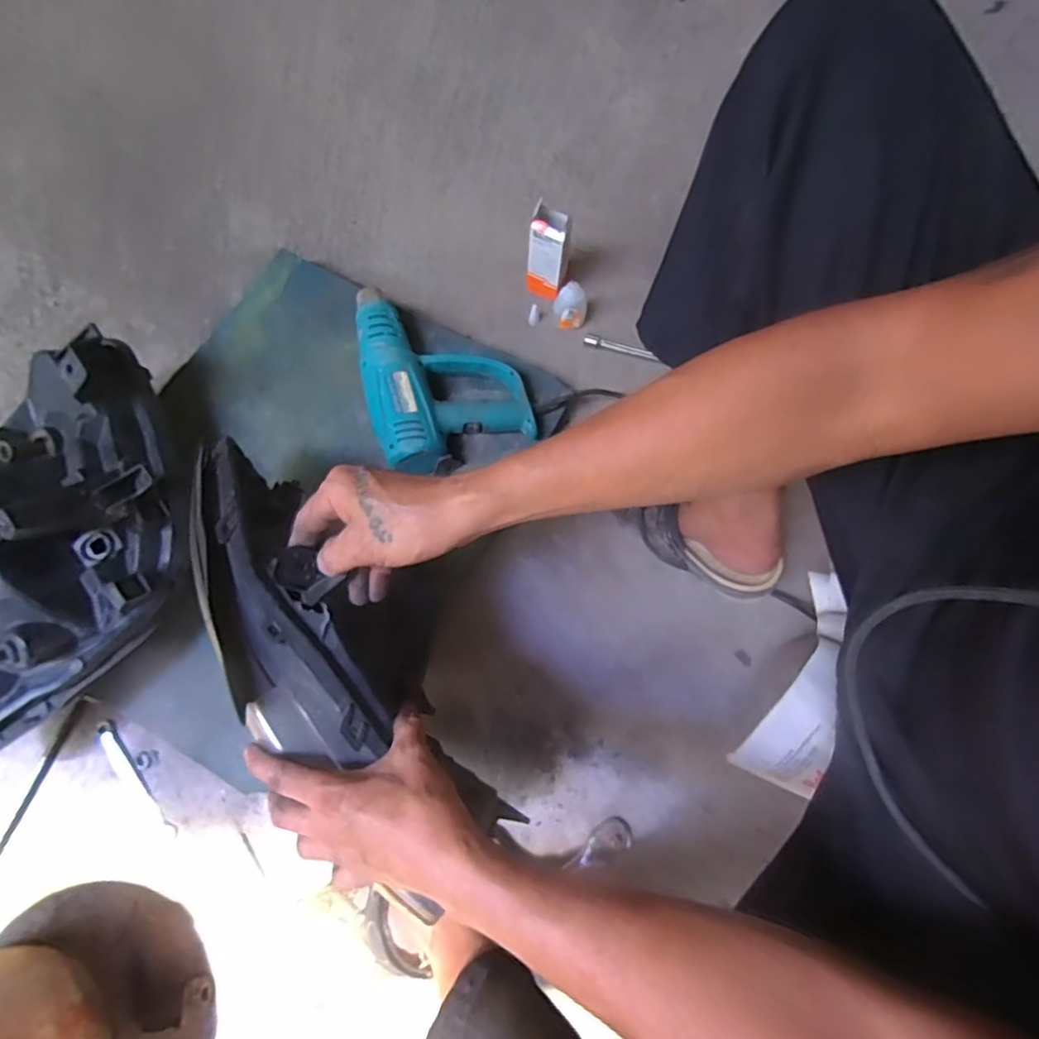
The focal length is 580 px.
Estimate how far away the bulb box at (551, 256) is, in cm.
76.9
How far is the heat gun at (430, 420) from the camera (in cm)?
71.3
